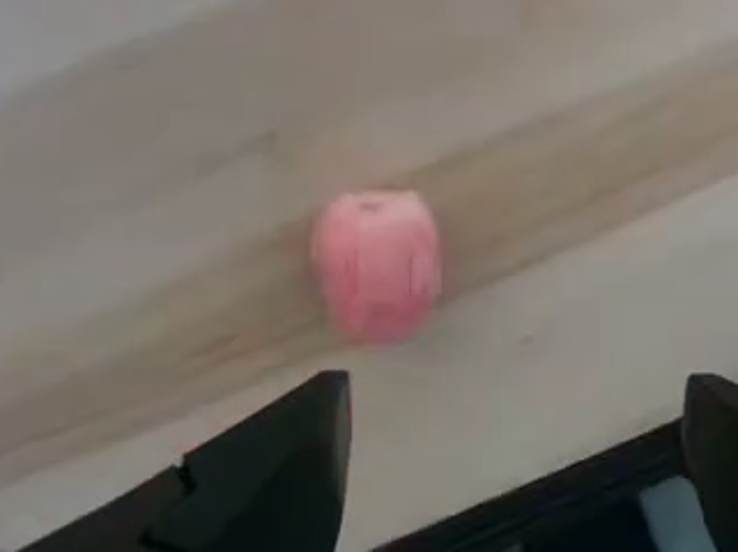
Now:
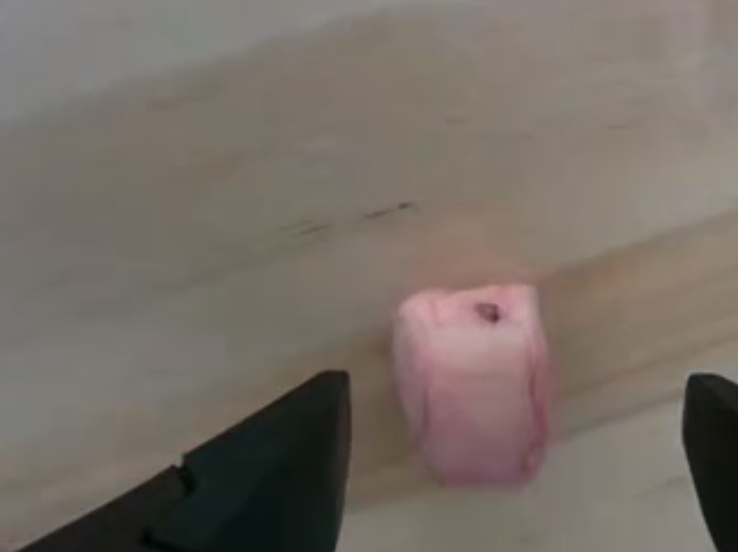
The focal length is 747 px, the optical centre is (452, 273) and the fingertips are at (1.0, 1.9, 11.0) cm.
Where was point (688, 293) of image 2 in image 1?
[525, 178]
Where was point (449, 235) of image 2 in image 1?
[334, 147]
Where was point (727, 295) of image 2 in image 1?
[558, 177]
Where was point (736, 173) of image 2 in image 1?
[542, 85]
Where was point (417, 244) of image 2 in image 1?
[312, 157]
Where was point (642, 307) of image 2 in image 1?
[490, 192]
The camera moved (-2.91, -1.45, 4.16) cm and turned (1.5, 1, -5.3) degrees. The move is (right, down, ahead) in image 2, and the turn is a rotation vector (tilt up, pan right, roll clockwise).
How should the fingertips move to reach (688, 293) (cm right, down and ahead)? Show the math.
Same point in image 1: (525, 178)
Lens distortion: small
With the camera's turn undone = (525, 178) rotated by (-1.5, -1, 5.3) degrees = (519, 204)
Shift in x = 519 − 688 = -169 px
Pixels from centre = 519 − 452 = 67 px
Depth = (focal length × move right − pixels from centre × move ahead) / shift = (747 × (-2.91) − 67 × 4.16) / (-169) = (-2173.77 − 278.72) / (-169) = -2452.49 / (-169) = 14.5 cm
Right of the camera = (x − centre x) × depth / focal length = (688 − 452) × 14.5 / 747 = 4.6 cm
Down from the camera = (y − centre y) × depth / focal length = (293 − 273) × 14.5 / 747 = 0.4 cm
From the fingertips = (right, down, depth) − fingertips = (4.6, 0.4, 14.5) − (1.0, 1.9, 11.0) = (3.6, -1.5, 3.5) cm
Between the fingers? no
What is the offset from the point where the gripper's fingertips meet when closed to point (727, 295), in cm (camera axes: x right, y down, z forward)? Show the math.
Same point in image 1: (558, 177)
Lens distortion: small
With the camera's turn undone = (558, 177) rotated by (-1.5, -1, 5.3) degrees = (552, 207)
Shift in x = 552 − 727 = -175 px
Pixels from centre = 552 − 452 = 100 px
Depth = (focal length × move right − pixels from centre × move ahead) / shift = (747 × (-2.91) − 100 × 4.16) / (-175) = (-2173.77 − 416) / (-175) = -2589.77 / (-175) = 14.8 cm
Right of the camera = (x − centre x) × depth / focal length = (727 − 452) × 14.8 / 747 = 5.4 cm
Down from the camera = (y − centre y) × depth / focal length = (295 − 273) × 14.8 / 747 = 0.4 cm
From the fingertips = (right, down, depth) − fingertips = (5.4, 0.4, 14.8) − (1.0, 1.9, 11.0) = (4.4, -1.5, 3.8) cm
Between the fingers? no
